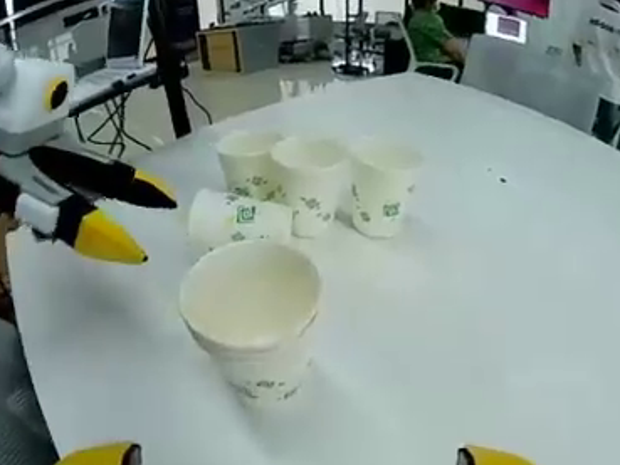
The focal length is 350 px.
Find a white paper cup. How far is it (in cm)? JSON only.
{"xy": [251, 294], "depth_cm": 17.4}
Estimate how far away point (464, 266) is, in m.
0.321
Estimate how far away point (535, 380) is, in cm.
22.5
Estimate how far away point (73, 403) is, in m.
0.228
